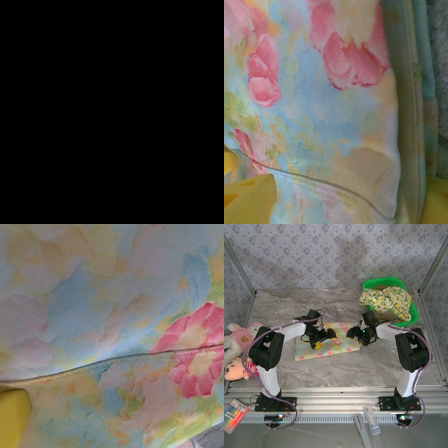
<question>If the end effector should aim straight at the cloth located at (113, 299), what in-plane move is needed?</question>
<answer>Left by 0.7 cm, then up by 4.3 cm</answer>
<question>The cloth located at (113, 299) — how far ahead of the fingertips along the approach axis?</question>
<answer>1.2 cm</answer>
